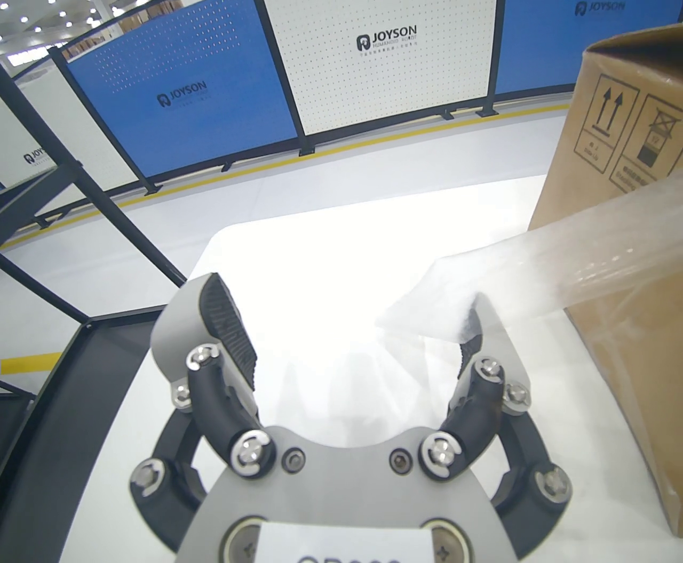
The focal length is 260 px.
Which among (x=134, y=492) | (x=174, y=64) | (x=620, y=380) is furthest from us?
(x=174, y=64)

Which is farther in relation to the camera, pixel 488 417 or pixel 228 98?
pixel 228 98

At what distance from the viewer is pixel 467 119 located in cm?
188.7

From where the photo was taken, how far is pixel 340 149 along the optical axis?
1.948 metres

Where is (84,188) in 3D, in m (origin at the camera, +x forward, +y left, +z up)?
(0.354, 0.394, 0.139)

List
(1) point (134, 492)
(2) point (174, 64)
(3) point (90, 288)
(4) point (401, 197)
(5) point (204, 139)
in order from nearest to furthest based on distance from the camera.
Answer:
(1) point (134, 492) < (4) point (401, 197) < (3) point (90, 288) < (2) point (174, 64) < (5) point (204, 139)

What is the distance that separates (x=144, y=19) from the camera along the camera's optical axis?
1.378 meters

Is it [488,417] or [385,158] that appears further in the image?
[385,158]

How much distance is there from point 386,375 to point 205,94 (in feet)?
7.488

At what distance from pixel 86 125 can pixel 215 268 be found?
2565 mm

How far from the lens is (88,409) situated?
47.4 cm

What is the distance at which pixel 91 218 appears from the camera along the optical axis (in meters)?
2.017

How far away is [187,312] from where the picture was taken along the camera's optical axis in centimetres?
8.6

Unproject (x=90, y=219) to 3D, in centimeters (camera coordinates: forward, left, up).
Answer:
(199.9, 214.8, 51.5)

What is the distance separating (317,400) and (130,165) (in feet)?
9.012

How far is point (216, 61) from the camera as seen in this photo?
156.6cm

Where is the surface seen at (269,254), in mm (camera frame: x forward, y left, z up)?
(329, 101, 35)

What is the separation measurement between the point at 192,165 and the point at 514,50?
257.4 cm

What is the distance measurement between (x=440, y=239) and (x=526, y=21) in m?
2.331

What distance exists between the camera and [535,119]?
5.569 feet

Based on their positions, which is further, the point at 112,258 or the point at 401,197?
the point at 112,258

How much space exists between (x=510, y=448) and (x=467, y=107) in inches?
97.64

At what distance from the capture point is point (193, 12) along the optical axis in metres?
1.367
